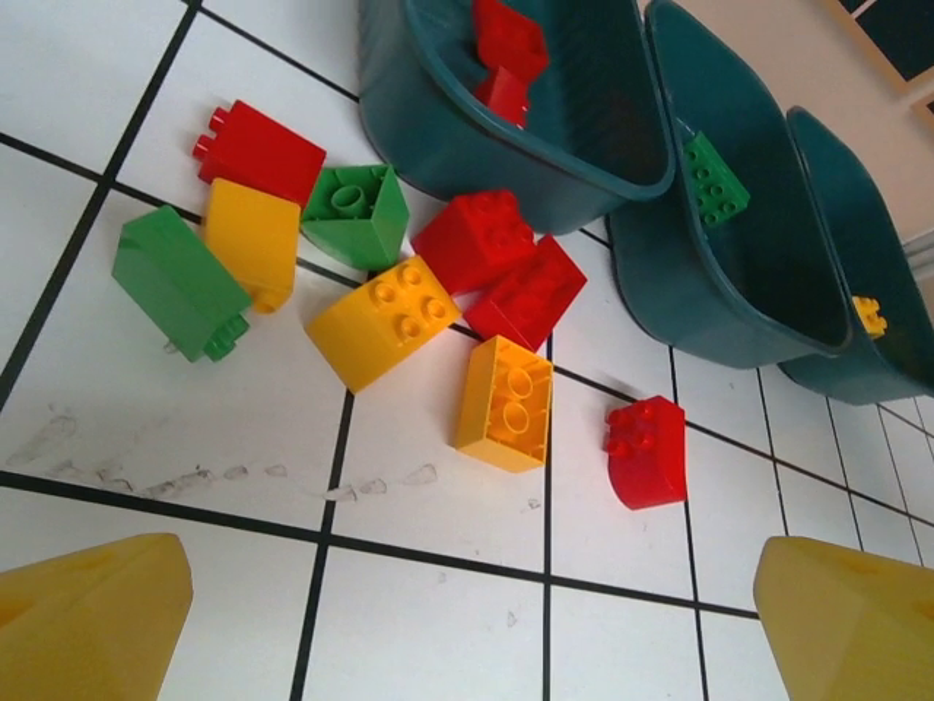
- With the camera turned upside down around its lens axis, which side of the tile near (x=403, y=628) would the flatter green brick near (x=177, y=281) be on, right or left?
= right
- Does nudging the tile near (x=403, y=628) toward the right edge of the picture mean closing in on the flatter green brick near (x=177, y=281) sideways?
= no
- If the photo is rotated 90 degrees clockwise, which ends up farther right: the flatter green brick near (x=177, y=281) or the tile near (x=403, y=628)?
= the flatter green brick
